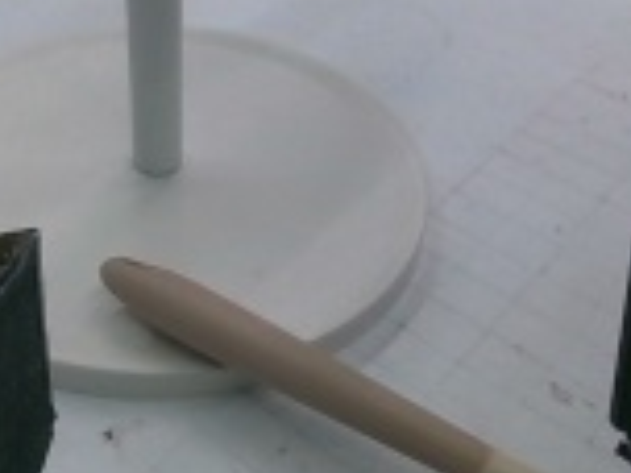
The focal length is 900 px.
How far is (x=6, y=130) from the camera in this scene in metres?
0.350

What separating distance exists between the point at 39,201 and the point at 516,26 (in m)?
0.278

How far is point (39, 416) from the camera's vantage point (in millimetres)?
94

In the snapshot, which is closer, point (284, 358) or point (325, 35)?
point (284, 358)

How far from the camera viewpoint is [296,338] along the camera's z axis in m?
0.266

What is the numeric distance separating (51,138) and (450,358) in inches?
6.86

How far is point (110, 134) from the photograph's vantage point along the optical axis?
0.355 metres

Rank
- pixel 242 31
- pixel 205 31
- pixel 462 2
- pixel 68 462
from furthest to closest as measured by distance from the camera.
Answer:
1. pixel 462 2
2. pixel 242 31
3. pixel 205 31
4. pixel 68 462

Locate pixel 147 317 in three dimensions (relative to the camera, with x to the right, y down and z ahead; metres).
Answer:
(-0.052, 0.025, 0.274)

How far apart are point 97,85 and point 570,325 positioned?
0.213m

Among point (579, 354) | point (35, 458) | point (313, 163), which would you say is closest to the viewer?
point (35, 458)

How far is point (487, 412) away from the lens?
0.292m

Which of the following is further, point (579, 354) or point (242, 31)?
point (242, 31)

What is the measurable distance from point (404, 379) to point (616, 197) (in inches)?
5.65

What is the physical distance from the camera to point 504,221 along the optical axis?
363 mm

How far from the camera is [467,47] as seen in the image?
0.460m

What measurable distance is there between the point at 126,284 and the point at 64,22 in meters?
0.211

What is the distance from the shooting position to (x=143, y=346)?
28.0 centimetres

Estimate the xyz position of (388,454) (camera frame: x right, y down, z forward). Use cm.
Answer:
(2.1, 6.6, 27.5)

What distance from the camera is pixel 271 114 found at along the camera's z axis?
0.379 metres

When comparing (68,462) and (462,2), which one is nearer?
(68,462)

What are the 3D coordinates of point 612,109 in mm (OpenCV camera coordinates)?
(138, -59, 435)

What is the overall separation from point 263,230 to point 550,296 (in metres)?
0.107
